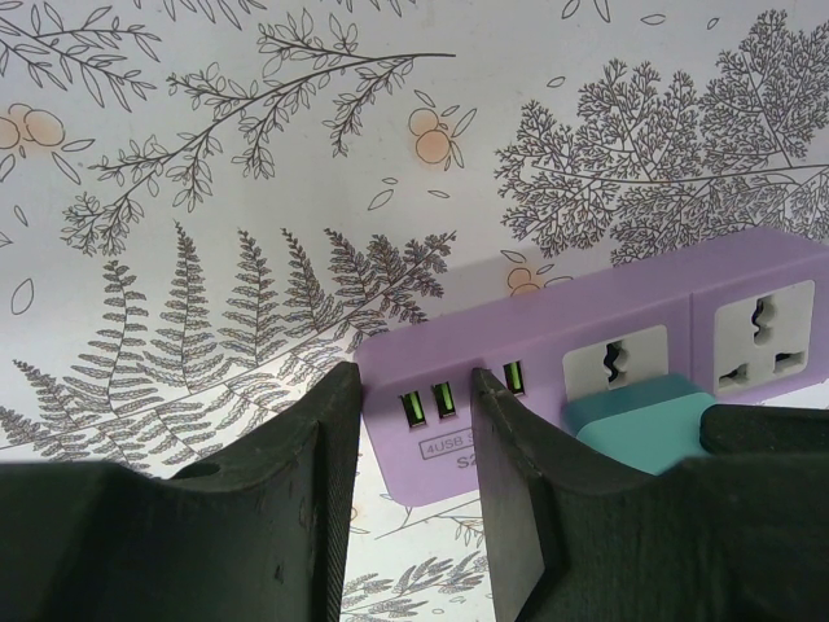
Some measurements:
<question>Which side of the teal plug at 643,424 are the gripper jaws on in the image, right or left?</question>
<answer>left</answer>
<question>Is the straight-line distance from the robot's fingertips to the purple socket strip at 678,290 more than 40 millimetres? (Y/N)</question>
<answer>Y</answer>
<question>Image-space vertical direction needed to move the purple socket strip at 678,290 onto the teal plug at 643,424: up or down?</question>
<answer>down</answer>
